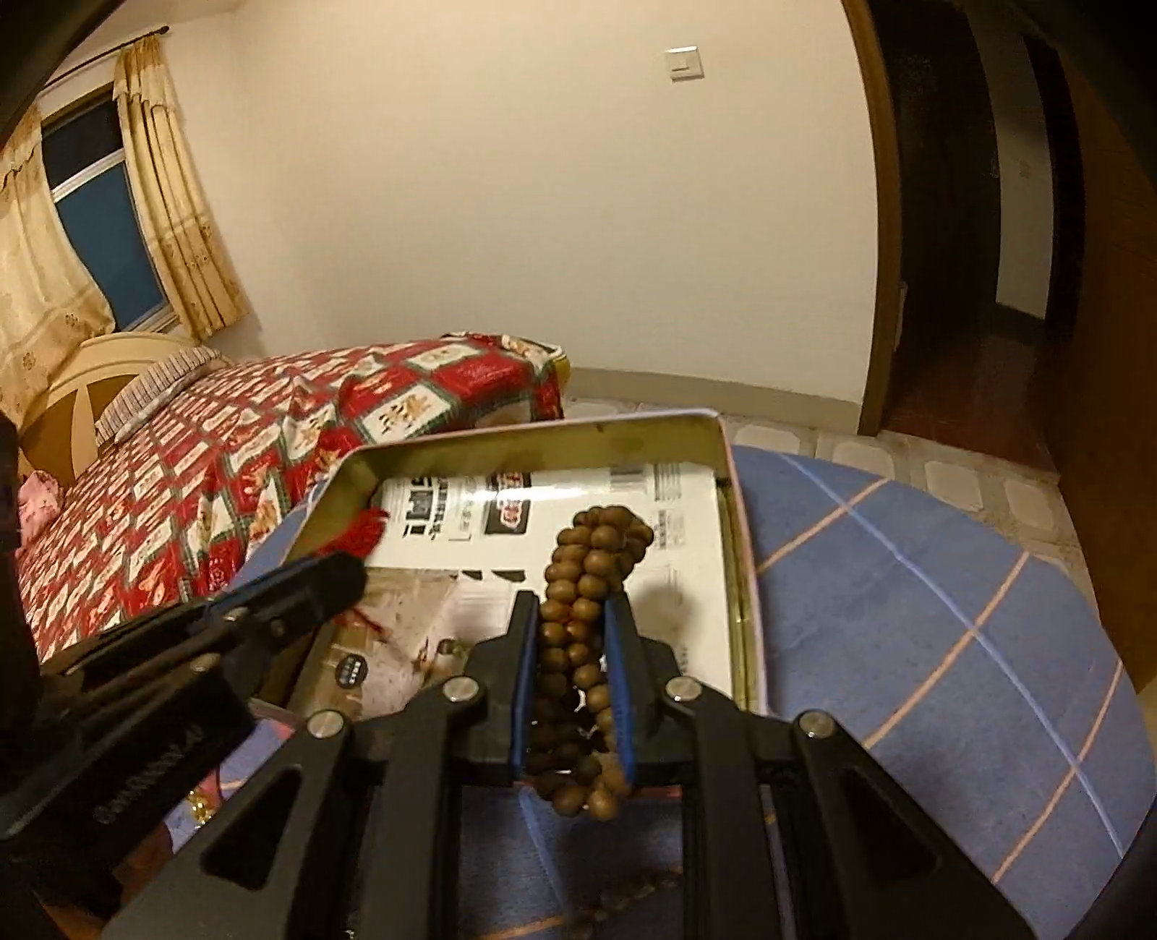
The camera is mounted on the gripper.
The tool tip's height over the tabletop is 4.7 cm.
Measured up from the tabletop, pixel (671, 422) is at 4.3 cm.
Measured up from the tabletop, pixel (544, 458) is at 2.7 cm.
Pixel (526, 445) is 3.8 cm above the tabletop.
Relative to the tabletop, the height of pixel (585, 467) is 1.8 cm.
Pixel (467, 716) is 8.6 cm above the tabletop.
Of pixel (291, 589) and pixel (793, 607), pixel (793, 607) is lower.
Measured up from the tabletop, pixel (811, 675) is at 0.0 cm.
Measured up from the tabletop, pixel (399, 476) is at 2.8 cm.
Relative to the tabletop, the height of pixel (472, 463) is 3.1 cm.
